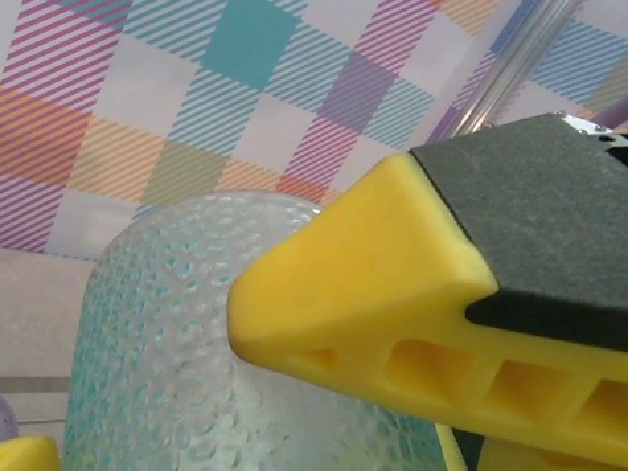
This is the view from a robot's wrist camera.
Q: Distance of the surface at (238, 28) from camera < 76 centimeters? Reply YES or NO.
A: YES
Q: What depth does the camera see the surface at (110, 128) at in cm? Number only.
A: 53.7
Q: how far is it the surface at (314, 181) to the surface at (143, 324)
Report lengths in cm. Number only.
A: 66.0
